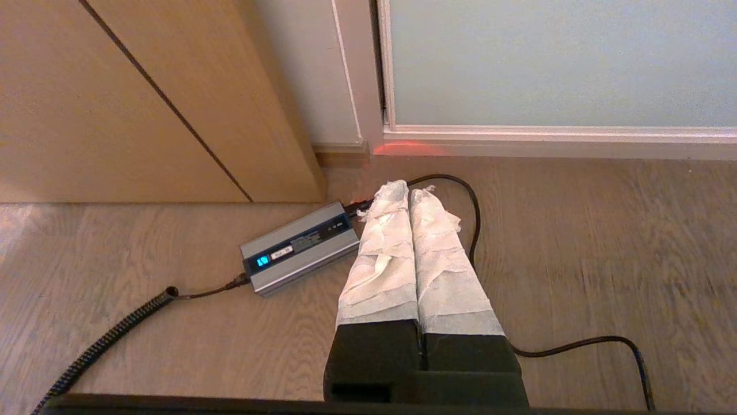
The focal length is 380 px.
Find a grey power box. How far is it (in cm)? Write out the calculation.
Location: (318, 238)
Edges: (246, 274), (350, 223)
Span in pixels = √((350 - 246)² + (274 - 223)²) = 116 px
Real span ≈ 21.8 cm
Distance = focal length · real span / span in pixels = 380 · 21.8 / 116 = 71.4 cm
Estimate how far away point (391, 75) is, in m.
0.659
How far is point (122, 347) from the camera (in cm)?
72.3
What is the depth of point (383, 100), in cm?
73.0
